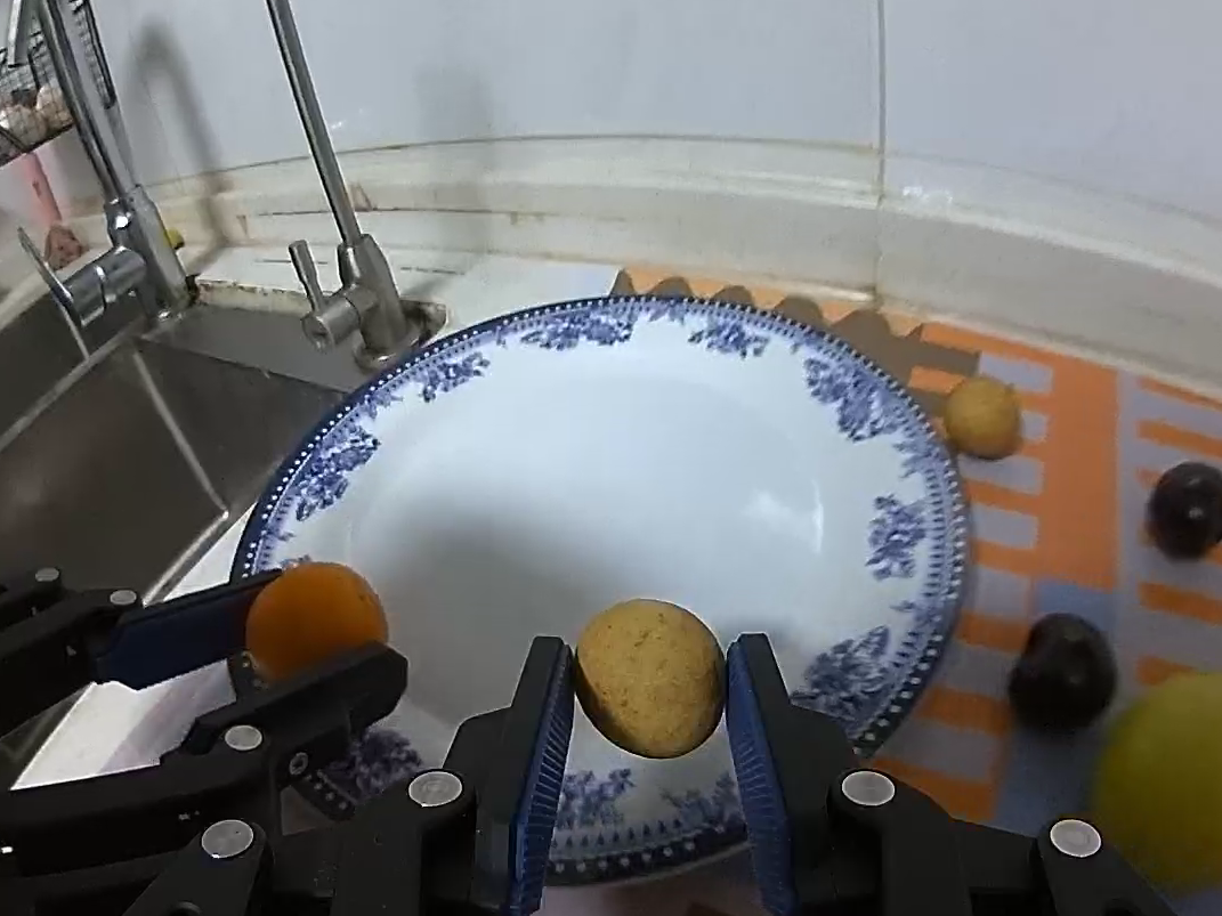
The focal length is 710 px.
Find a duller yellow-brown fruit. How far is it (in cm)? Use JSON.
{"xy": [653, 678], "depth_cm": 10.9}
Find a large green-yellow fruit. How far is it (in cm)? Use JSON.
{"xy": [1198, 772], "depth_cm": 9.0}
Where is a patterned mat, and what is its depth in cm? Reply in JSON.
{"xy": [1210, 413], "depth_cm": 19.8}
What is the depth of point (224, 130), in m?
0.421
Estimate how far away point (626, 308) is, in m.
0.271
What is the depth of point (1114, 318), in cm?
23.2
